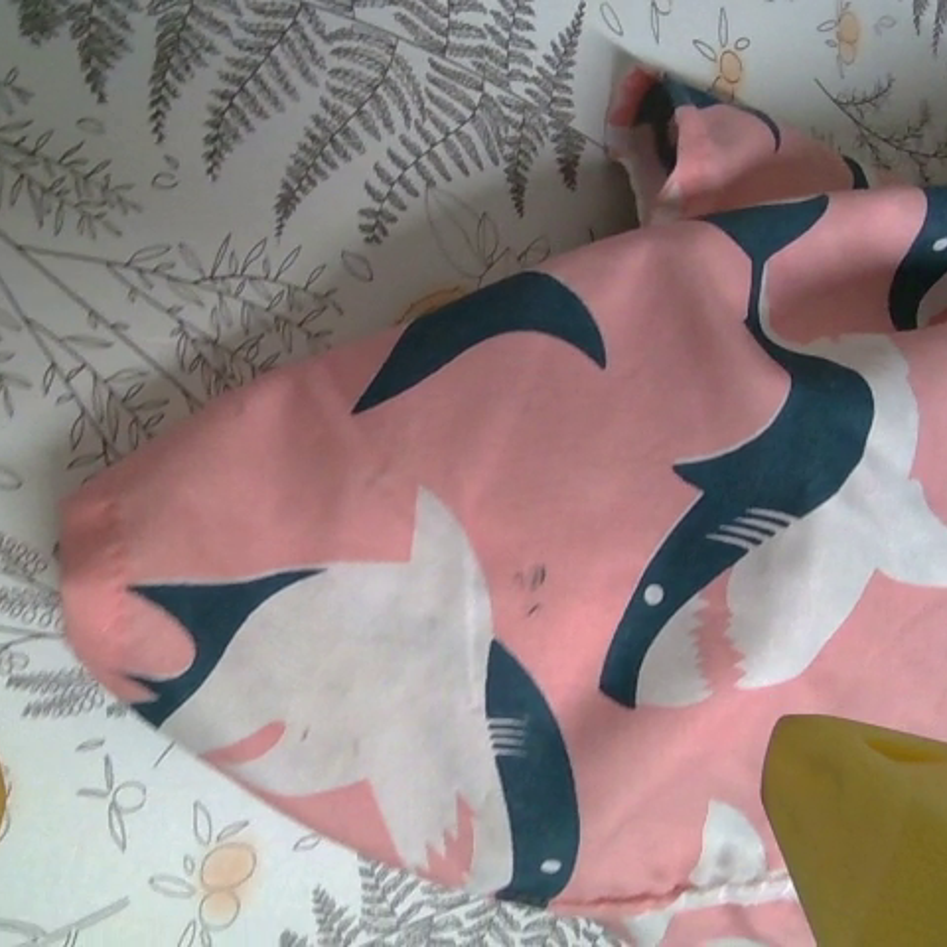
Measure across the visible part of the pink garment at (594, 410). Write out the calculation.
True size ≈ 20.5 cm
Edge pixels: (435, 879), (703, 93)
Apparent size = √((703 - 435)² + (879 - 93)²) = 830 px
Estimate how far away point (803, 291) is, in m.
0.18
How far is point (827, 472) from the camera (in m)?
0.16
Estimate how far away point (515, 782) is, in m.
0.17
